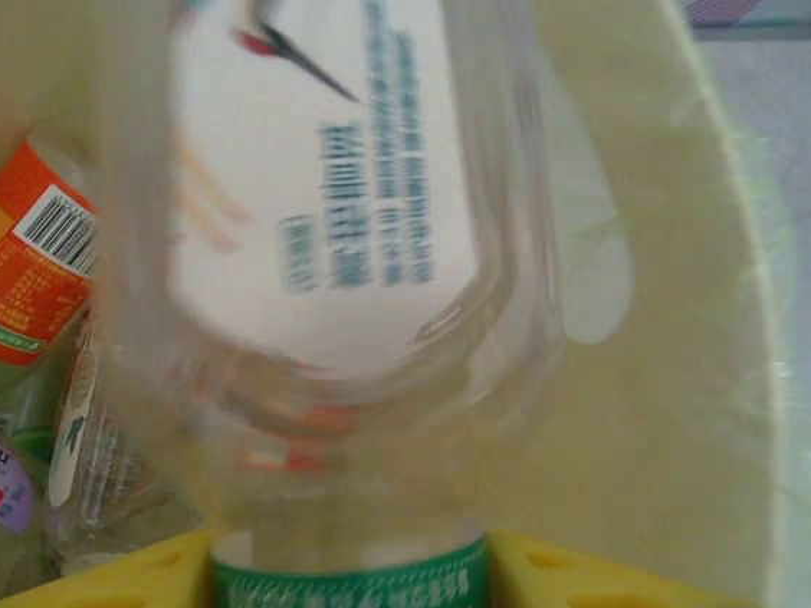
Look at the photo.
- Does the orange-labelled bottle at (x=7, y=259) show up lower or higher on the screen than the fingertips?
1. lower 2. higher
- 2. higher
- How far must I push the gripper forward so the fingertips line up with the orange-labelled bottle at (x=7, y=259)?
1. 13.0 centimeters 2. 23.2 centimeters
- 1. 13.0 centimeters
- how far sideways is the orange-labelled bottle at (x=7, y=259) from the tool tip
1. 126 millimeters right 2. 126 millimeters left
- 2. 126 millimeters left
